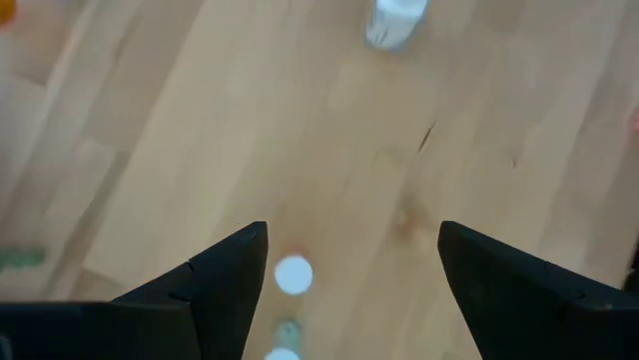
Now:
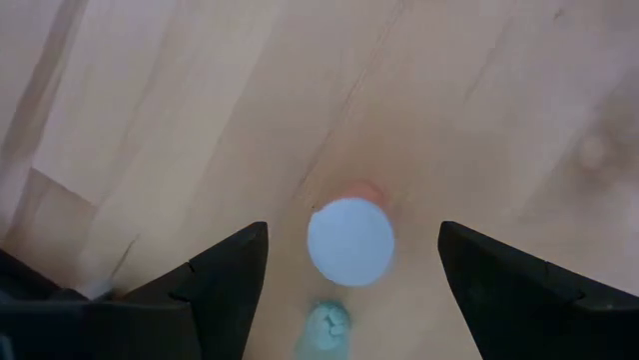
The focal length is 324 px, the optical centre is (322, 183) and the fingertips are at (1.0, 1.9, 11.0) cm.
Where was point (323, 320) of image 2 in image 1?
[285, 330]
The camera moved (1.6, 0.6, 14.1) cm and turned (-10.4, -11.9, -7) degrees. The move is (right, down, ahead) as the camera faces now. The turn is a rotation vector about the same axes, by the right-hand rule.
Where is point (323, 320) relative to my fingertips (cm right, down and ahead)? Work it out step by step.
Match in image 1: (285, 330)
Lens distortion: small
Corrected for the turn = (285, 330) rotated by (10.4, 11.9, 7) degrees = (340, 262)
Parallax in y = 262 − 320 = -58 px
Pixels from centre = 262 − 183 = 79 px
Depth = (focal length × move down − pixels from centre × move ahead) / parallax = (324 × 0.6 − 79 × 14.1) / (-58) = (194.4 − 1113.9) / (-58) = -919.5 / (-58) = 15.9 cm
Right of the camera = (x − centre x) × depth / focal length = (323 − 322) × 15.9 / 324 = 0.0 cm
Down from the camera = (y − centre y) × depth / focal length = (320 − 183) × 15.9 / 324 = 6.7 cm
Offset = (right, down, depth) − fingertips = (0.0, 6.7, 15.9) − (1.0, 1.9, 11.0) = (-1.0, 4.8, 4.9) cm
Between the fingers? no
